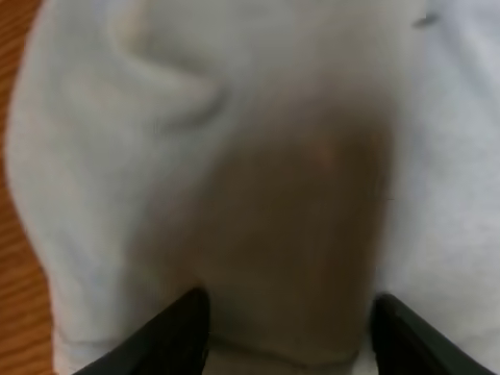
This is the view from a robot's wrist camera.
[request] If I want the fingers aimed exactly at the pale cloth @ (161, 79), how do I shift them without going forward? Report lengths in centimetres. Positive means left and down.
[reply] 3.9, -5.7
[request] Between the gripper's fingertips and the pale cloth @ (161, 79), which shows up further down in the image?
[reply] the gripper's fingertips
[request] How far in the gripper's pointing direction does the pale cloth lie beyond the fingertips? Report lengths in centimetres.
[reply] 3.5
